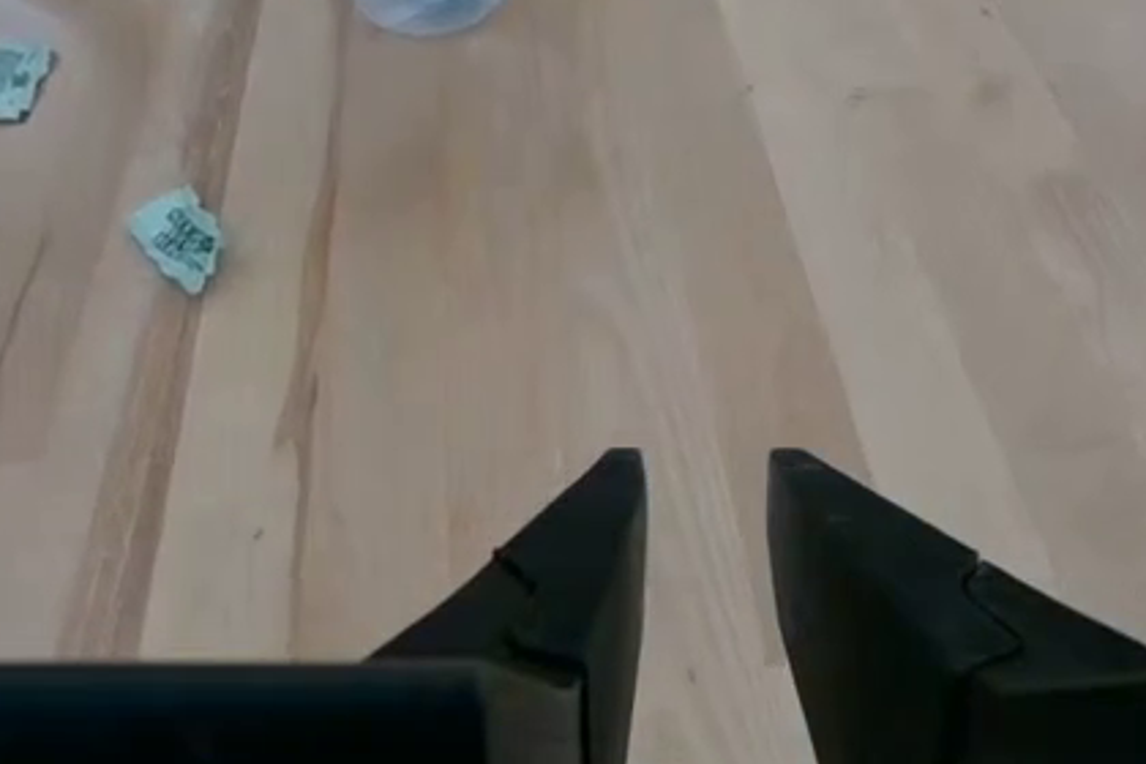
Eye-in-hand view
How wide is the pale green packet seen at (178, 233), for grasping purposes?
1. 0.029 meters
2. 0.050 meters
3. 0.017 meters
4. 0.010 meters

1

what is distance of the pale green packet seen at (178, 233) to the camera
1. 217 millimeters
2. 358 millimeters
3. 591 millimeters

2

